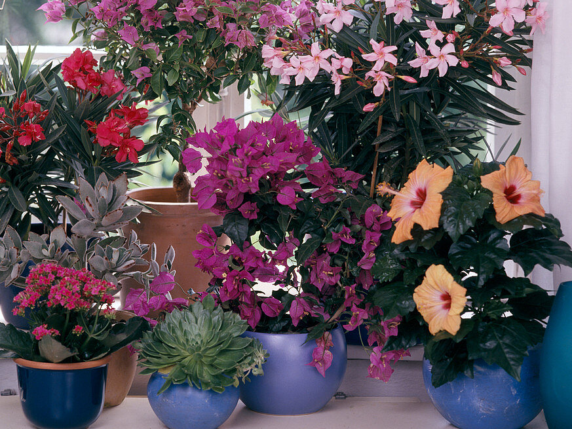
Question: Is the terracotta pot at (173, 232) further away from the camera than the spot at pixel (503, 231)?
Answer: Yes

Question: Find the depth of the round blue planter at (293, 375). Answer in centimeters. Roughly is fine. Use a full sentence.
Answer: In this image, the depth of the round blue planter at (293, 375) is roughly 163 centimeters.

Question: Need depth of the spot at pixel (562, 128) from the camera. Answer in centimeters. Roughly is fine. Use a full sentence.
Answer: From the lens, the spot at pixel (562, 128) is about 164 centimeters away.

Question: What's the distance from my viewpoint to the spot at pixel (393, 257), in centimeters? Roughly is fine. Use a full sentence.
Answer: The spot at pixel (393, 257) has a depth from the camera of 158 centimeters.

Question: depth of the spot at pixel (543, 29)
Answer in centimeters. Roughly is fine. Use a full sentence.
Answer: The z-distance from the camera to the spot at pixel (543, 29) is 166 centimeters.

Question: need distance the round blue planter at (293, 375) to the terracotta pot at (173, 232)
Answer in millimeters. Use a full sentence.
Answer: distance from the round blue planter at (293, 375) to the terracotta pot at (173, 232) is roughly 356 millimeters

